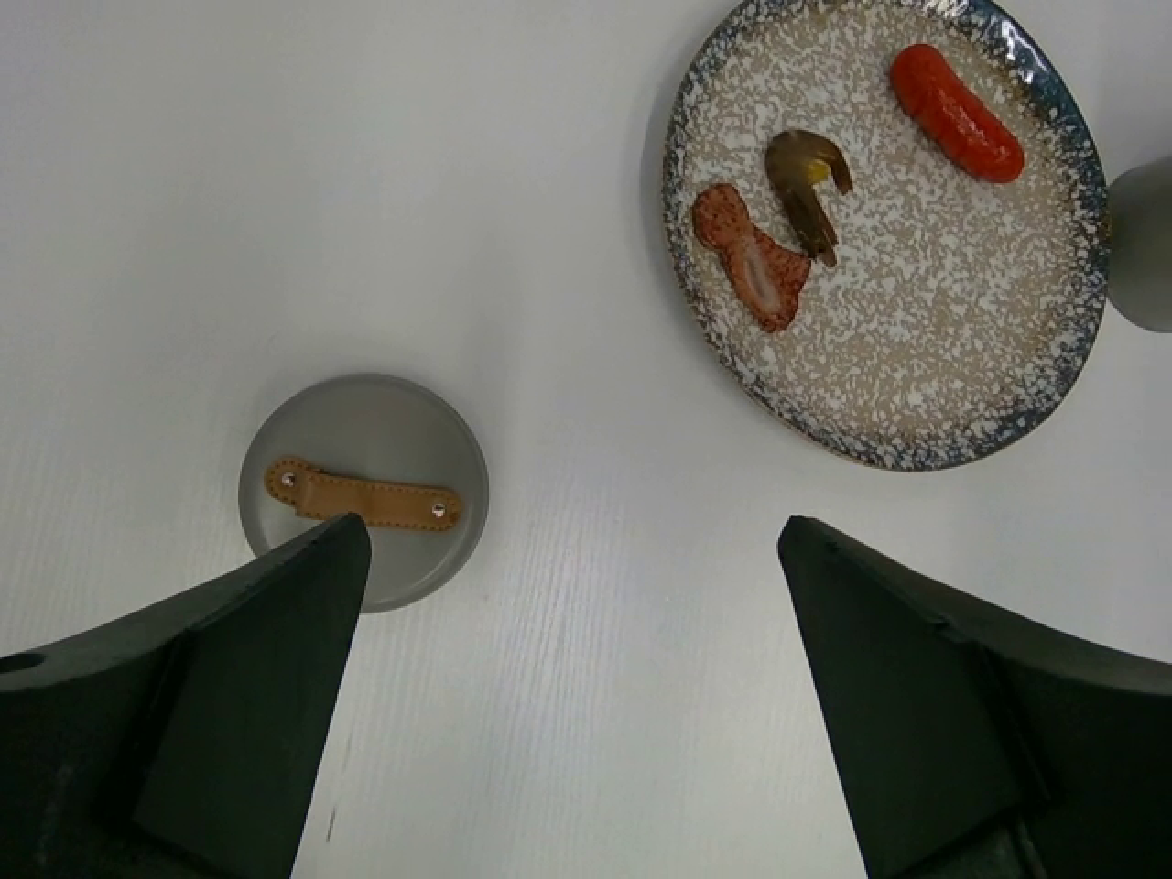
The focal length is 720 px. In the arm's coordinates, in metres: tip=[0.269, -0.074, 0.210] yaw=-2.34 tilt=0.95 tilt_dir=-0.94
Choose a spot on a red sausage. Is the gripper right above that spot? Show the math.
Red sausage: at (934, 96)
Spot straight below the gripper: (489, 511)
Offset right in the image ~ 0.226 m
Offset up in the image ~ 0.219 m
Image right, in the arm's axes = (cos(yaw), sin(yaw)) = (cos(-2.34), sin(-2.34)) = (-0.696, -0.718)
Image up, in the arm's axes = (-sin(yaw), cos(yaw)) = (0.718, -0.696)
Move = offset right * image right + offset up * image up = 0.226 * (-0.696, -0.718) + 0.219 * (0.718, -0.696) = (0.000, -0.315) m
Goal = tip + move = (0.269, -0.074) + (0.000, -0.315) = (0.269, -0.389) m
Length of the move = sqrt(0.000**2 + (-0.315)**2) = 0.315 m
Lined up (within 0.02 m)? 0.315 >= 0.02, so no
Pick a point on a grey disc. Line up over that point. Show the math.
Grey disc: at (379, 429)
Spot straight below the gripper: (489, 511)
Offset right in the image ~ -0.050 m
Offset up in the image ~ 0.035 m
Image right, in the arm's axes = (cos(yaw), sin(yaw)) = (cos(-2.34), sin(-2.34)) = (-0.696, -0.718)
Image up, in the arm's axes = (-sin(yaw), cos(yaw)) = (0.718, -0.696)
Move = offset right * image right + offset up * image up = -0.050 * (-0.696, -0.718) + 0.035 * (0.718, -0.696) = (0.060, 0.012) m
Goal = tip + move = (0.269, -0.074) + (0.060, 0.012) = (0.329, -0.062) m
Length of the move = sqrt(0.060**2 + 0.012**2) = 0.061 m
Lined up to begin with (within 0.02 m)? 0.061 >= 0.02, so no
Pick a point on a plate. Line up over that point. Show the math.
Plate: at (925, 352)
Spot straight below the gripper: (489, 511)
Offset right in the image ~ 0.238 m
Offset up in the image ~ 0.087 m
Image right, in the arm's axes = (cos(yaw), sin(yaw)) = (cos(-2.34), sin(-2.34)) = (-0.696, -0.718)
Image up, in the arm's axes = (-sin(yaw), cos(yaw)) = (0.718, -0.696)
Move = offset right * image right + offset up * image up = 0.238 * (-0.696, -0.718) + 0.087 * (0.718, -0.696) = (-0.103, -0.231) m
Goal = tip + move = (0.269, -0.074) + (-0.103, -0.231) = (0.166, -0.305) m
Length of the move = sqrt((-0.103)**2 + (-0.231)**2) = 0.253 m
Lined up to begin with (within 0.02 m)? 0.253 >= 0.02, so no
